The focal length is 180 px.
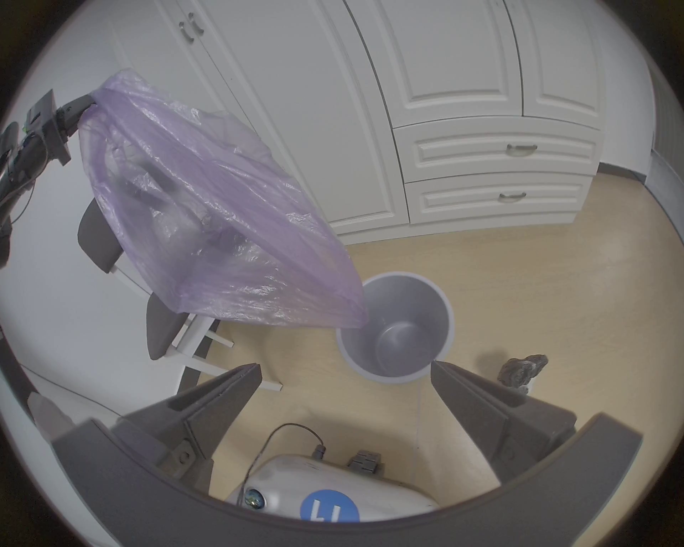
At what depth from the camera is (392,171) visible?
0.536m

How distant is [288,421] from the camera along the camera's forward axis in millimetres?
488

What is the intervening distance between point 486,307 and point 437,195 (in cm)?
40.7

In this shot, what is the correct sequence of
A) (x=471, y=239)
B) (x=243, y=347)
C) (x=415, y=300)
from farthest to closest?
(x=243, y=347), (x=471, y=239), (x=415, y=300)

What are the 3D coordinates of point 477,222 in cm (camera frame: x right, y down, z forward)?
(53.8, -20.8, 61.8)

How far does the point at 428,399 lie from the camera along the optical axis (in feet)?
1.328

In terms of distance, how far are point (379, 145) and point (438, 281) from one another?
47.9 cm

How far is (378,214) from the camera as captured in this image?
69.3 cm

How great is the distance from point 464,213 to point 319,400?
822 mm

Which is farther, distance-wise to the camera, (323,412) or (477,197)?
(477,197)

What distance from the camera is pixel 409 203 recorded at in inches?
24.53

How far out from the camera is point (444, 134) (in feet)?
1.315

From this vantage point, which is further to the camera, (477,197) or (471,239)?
(471,239)

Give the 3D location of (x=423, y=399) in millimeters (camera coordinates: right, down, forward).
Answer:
(217, 332, 409)

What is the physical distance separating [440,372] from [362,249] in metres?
0.764

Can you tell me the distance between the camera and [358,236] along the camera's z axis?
2.690 feet

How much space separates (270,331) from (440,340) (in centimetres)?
64.9

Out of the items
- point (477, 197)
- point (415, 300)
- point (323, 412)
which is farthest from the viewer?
point (477, 197)

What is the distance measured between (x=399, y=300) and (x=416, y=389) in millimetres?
254

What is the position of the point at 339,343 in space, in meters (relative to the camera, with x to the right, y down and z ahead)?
(-0.005, 0.133, 0.348)

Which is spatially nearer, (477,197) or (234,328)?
(477,197)

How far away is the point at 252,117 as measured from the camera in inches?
17.06

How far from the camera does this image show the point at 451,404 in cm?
6.8
